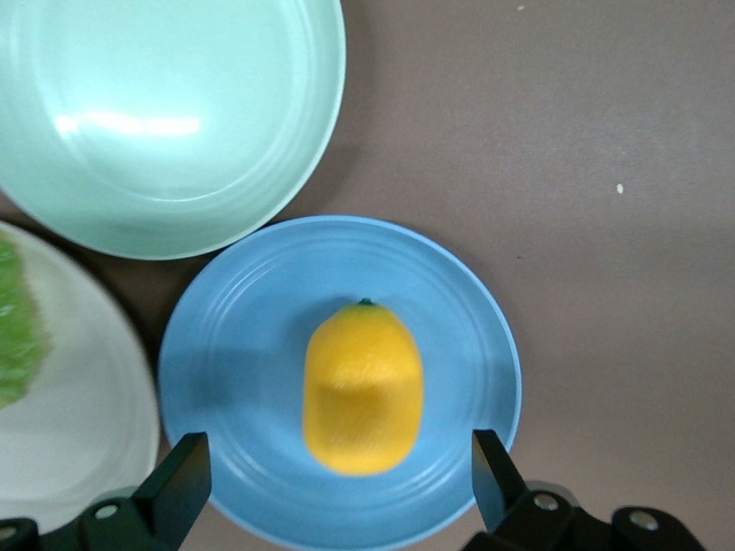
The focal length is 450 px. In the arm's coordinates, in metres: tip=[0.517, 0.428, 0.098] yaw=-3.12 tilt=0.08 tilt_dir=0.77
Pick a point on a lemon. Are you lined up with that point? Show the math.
Lemon: pixel (364, 388)
Going straight down, the gripper lands at: (351, 389)
Error right in the image ≈ 0.006 m
Error up in the image ≈ 0.000 m
Image right, in the arm's axes = (cos(yaw), sin(yaw)) = (cos(-3.12), sin(-3.12)) = (-1.000, -0.022)
Image up, in the arm's axes = (-sin(yaw), cos(yaw)) = (0.022, -1.000)
Move = error right × image right + error up × image up = 0.006 × (-1.000, -0.022) + 0.000 × (0.022, -1.000) = (-0.006, 0.000) m
Target = tip + move = (0.517, 0.428) + (-0.006, 0.000) = (0.511, 0.428) m
Length of the move = √((-0.006)² + 0.000²) = 0.006 m
Lined up (within 0.02 m)? 0.006 < 0.02, so yes
